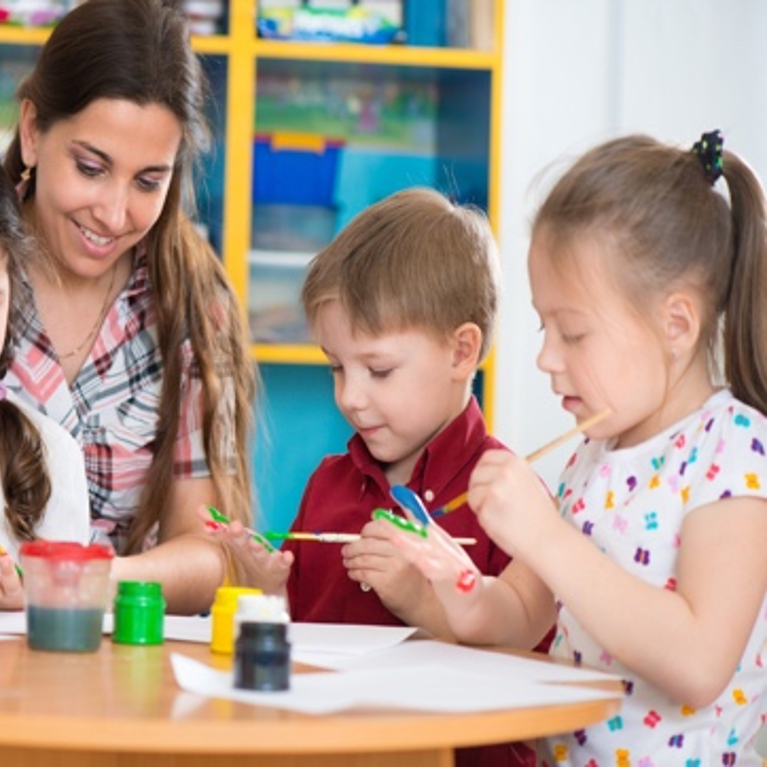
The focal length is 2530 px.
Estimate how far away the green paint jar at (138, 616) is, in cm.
151.7
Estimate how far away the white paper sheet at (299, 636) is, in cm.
156.2
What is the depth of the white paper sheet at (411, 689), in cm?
134.9
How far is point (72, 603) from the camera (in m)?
1.463
